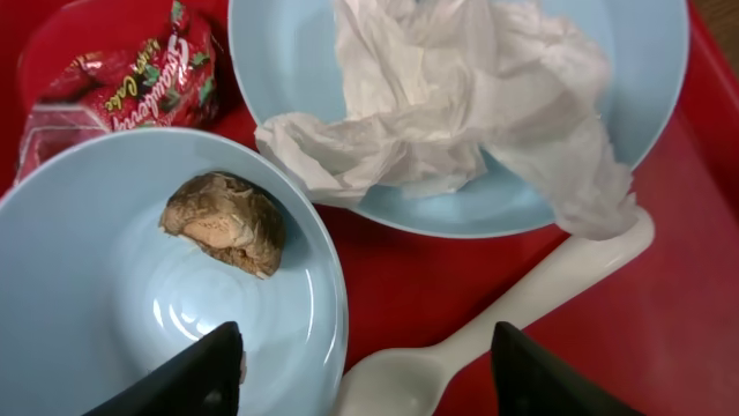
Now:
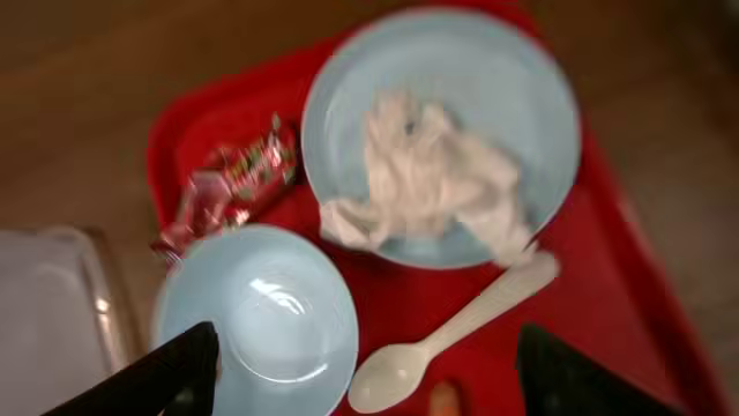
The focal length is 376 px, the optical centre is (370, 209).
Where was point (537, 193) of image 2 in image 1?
[612, 116]
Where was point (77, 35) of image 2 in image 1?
out of view
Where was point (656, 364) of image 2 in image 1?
out of view
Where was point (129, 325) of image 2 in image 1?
out of view
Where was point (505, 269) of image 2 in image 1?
[566, 238]
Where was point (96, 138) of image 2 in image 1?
out of view
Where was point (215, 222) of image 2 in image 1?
hidden
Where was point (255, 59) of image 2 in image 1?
out of view
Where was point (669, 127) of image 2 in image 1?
out of view
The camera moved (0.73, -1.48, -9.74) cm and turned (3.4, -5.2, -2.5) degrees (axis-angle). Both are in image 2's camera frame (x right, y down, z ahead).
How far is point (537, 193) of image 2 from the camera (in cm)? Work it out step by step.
Same point in image 1: (612, 116)
Lens distortion: small
Corrected for the turn = (612, 116) rotated by (-3.4, 5.2, 2.5) degrees = (664, 146)
Shift in x = 664 - 537 = 127 px
Pixels from centre = 664 - 370 = 294 px
Depth = (focal length * move right - pixels from centre * move ahead) / shift = (376 * 0.73 - 294 * (-9.74)) / 127 = (274.48 - (-2863.56)) / 127 = 3138.04 / 127 = 24.7 cm
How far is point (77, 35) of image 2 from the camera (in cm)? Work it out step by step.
Same point in image 1: out of view, so can't triangulate
Depth ~ 31.6 cm
